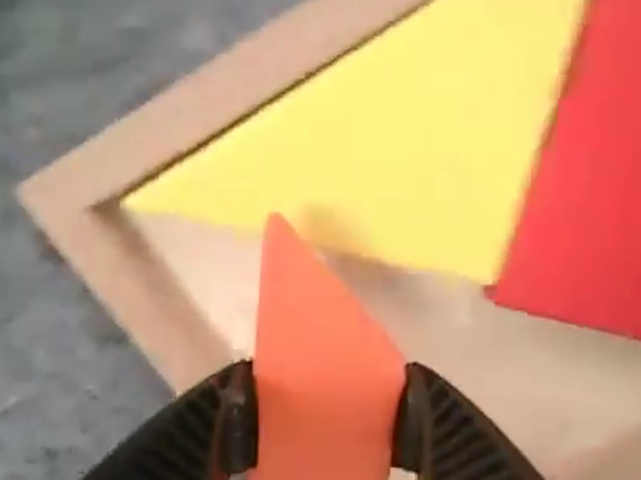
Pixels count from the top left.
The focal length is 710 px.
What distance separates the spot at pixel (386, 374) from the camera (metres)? 0.122
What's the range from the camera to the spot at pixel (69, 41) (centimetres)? 12.5
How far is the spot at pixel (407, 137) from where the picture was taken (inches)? 4.9
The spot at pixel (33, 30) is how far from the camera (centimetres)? 12.4
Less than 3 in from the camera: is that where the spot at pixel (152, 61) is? No
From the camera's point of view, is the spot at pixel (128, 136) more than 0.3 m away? No
